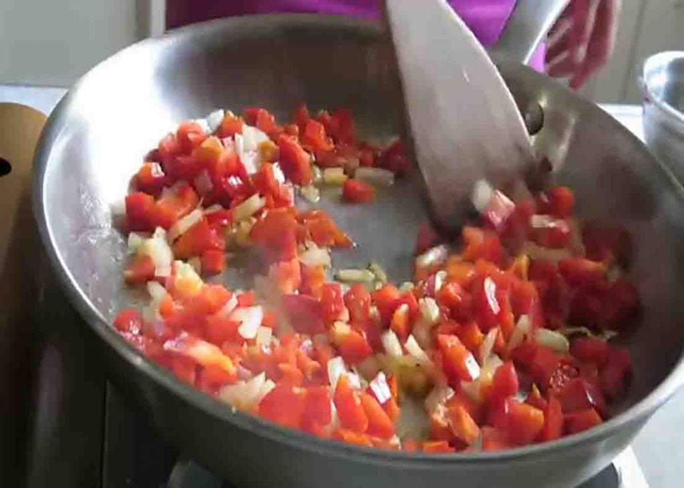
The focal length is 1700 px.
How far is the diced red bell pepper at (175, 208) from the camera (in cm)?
83.0
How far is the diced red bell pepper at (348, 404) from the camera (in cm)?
70.0
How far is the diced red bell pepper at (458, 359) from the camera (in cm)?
74.9
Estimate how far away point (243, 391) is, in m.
0.705
